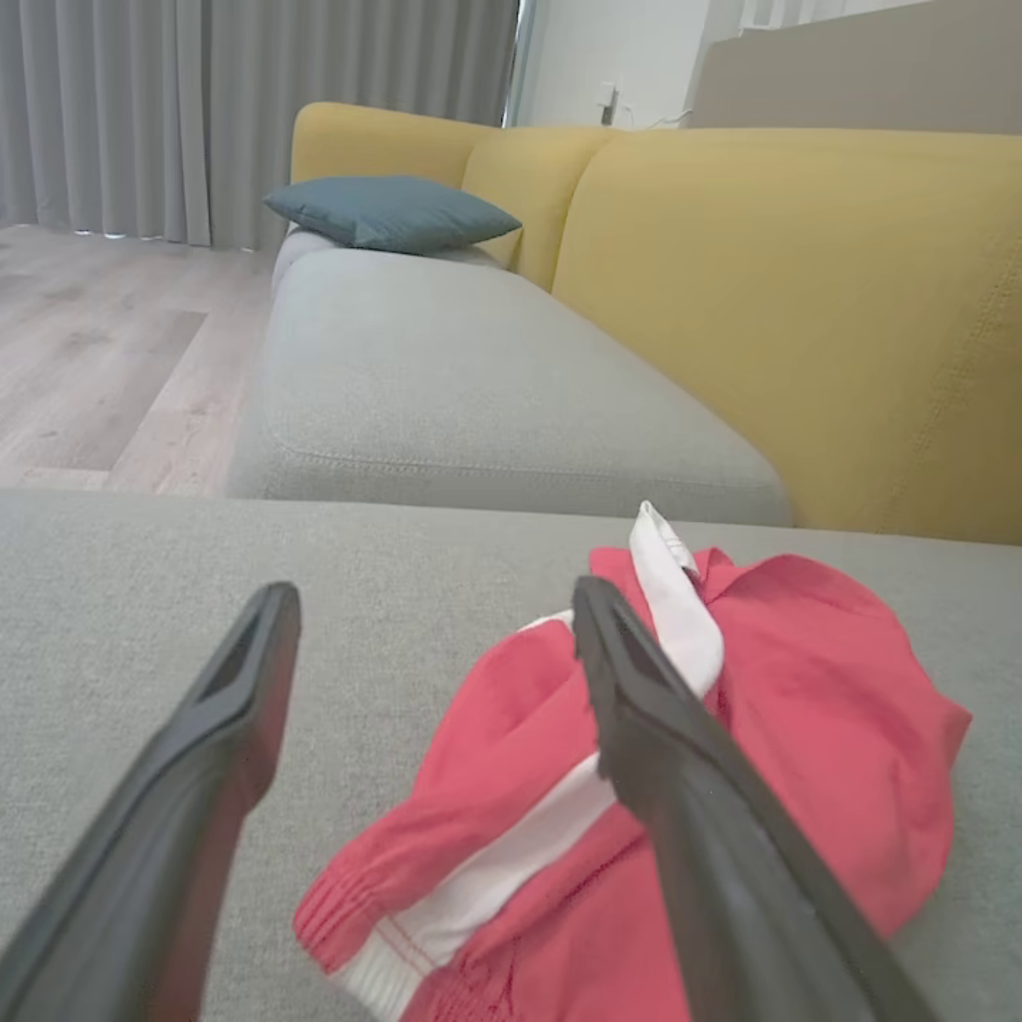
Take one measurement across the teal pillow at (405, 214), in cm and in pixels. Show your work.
True size ≈ 65.2 cm
Opposite edges: (264, 200), (520, 226)
Size in the image = √((520 - 264)² + (226 - 200)²) = 257 px
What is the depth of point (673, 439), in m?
0.702
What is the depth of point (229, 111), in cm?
315.8
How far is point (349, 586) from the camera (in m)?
0.352
